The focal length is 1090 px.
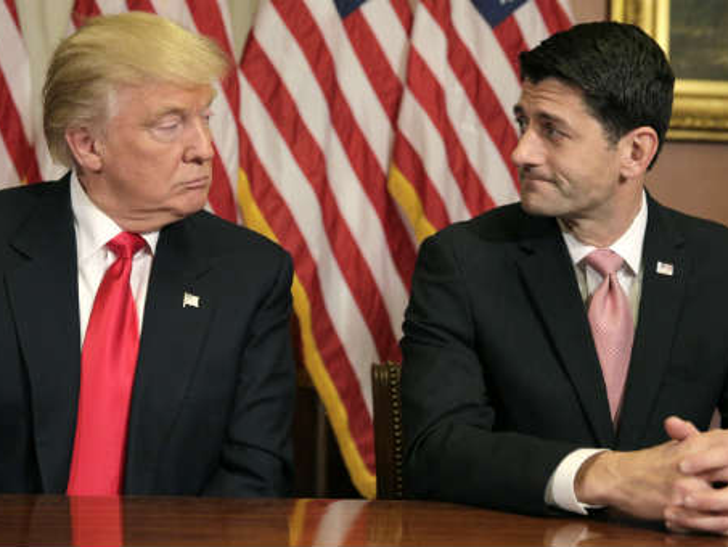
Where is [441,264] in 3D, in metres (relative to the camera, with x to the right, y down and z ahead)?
(0.17, -0.02, 2.45)

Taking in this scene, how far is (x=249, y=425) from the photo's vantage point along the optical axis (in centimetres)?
242

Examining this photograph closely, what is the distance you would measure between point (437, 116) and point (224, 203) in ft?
2.41

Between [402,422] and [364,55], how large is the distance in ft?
5.19

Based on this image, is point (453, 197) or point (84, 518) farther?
point (453, 197)

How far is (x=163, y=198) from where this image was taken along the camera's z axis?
7.95 ft

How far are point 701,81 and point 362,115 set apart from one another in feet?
4.01

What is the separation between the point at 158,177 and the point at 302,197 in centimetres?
106

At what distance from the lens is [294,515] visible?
1.67 meters

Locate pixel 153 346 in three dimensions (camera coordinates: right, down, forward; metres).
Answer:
(-0.46, 0.16, 2.35)

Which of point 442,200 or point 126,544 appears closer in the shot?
point 126,544

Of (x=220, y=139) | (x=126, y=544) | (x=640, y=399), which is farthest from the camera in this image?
(x=220, y=139)

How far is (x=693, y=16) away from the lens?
3831mm

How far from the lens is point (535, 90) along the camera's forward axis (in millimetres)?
2455

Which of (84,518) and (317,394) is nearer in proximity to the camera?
(84,518)

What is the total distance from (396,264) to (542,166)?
47.2 inches

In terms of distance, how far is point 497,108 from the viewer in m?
3.54

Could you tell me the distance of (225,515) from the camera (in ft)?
5.47

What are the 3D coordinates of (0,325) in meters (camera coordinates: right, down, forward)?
(-0.78, 0.11, 2.31)

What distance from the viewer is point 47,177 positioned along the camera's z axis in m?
3.31

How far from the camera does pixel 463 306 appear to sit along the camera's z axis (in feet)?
7.84

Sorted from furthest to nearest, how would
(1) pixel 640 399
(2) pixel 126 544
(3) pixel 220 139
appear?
1. (3) pixel 220 139
2. (1) pixel 640 399
3. (2) pixel 126 544

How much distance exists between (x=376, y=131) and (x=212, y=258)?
1.17 meters
